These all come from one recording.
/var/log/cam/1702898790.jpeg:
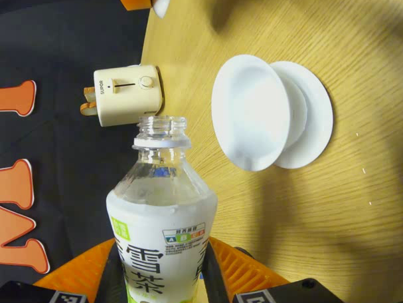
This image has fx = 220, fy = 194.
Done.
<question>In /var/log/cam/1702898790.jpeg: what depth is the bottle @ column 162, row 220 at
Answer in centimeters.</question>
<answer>8.1 centimetres.</answer>
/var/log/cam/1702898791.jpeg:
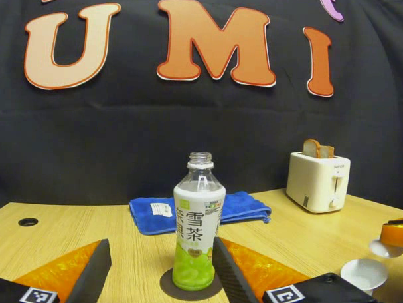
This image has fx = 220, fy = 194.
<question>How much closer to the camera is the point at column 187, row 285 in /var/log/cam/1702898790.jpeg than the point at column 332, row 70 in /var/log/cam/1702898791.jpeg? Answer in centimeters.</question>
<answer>63.5 centimetres.</answer>
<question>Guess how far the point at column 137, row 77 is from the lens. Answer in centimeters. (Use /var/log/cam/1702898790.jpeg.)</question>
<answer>44.8 centimetres.</answer>
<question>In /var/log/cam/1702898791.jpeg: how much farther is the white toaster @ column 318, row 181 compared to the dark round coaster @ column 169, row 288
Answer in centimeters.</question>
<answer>26.6 centimetres.</answer>
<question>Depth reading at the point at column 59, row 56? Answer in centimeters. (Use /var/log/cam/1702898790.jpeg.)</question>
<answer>44.6 centimetres.</answer>
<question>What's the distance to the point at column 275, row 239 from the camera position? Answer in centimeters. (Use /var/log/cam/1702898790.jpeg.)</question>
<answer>19.4 centimetres.</answer>
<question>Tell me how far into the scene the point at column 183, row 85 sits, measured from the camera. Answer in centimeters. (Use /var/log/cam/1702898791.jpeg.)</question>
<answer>59.3 centimetres.</answer>
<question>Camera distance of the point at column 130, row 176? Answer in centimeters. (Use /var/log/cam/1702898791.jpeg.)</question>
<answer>59.0 centimetres.</answer>
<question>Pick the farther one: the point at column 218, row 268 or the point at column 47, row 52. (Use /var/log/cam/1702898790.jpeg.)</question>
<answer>The point at column 47, row 52.</answer>
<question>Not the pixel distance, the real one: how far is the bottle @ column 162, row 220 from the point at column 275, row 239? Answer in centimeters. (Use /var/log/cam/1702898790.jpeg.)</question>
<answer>16.3 centimetres.</answer>
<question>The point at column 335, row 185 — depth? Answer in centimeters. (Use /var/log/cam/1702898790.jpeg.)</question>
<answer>13.1 centimetres.</answer>
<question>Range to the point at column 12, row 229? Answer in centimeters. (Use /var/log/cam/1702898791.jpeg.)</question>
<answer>34.2 centimetres.</answer>
